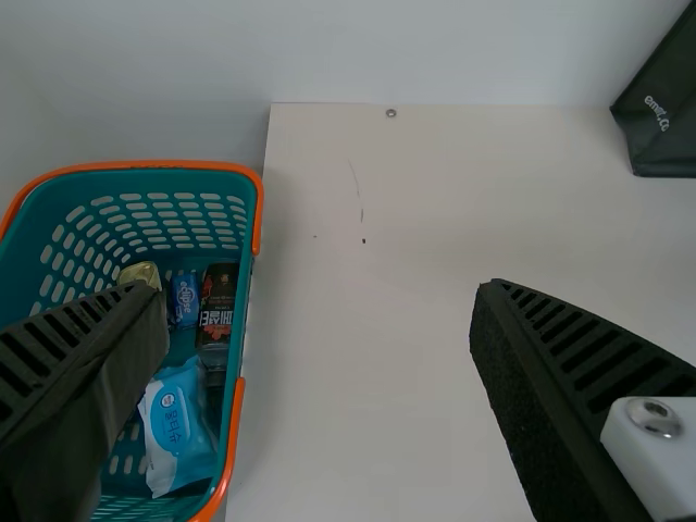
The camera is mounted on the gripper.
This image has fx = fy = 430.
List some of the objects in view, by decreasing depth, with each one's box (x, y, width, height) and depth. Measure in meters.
- blue small package: [171, 273, 28, 55], 0.594 m
- gold can: [117, 261, 45, 30], 0.578 m
- dark beverage bottle: [197, 263, 42, 108], 0.548 m
- black bag: [611, 1, 85, 176], 0.524 m
- teal plastic basket: [0, 161, 263, 360], 0.507 m
- blue small package: [138, 356, 78, 142], 0.471 m

